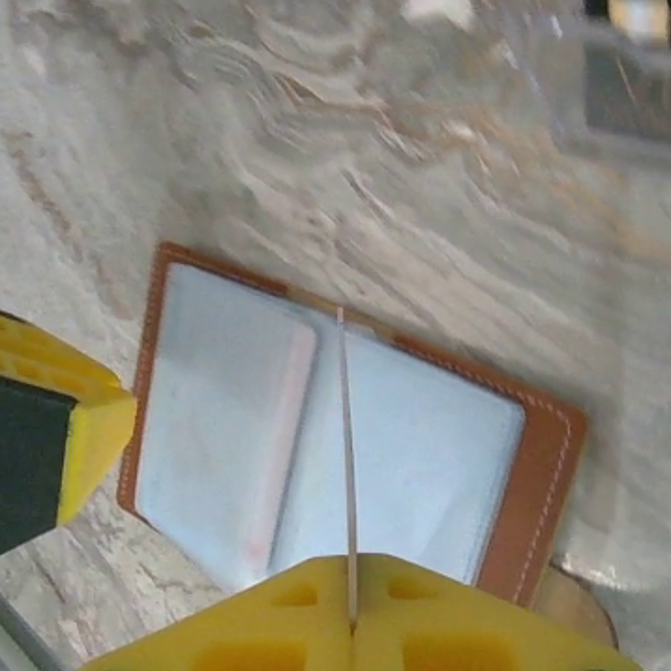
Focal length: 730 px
Looking at the image, is the card holder near (465, 450) situated on the gripper's left or right?
[a] right
[b] left
a
Going 17cm along the direction the fingers point: short of the card holder near (465, 450) still?
[a] No
[b] Yes
a
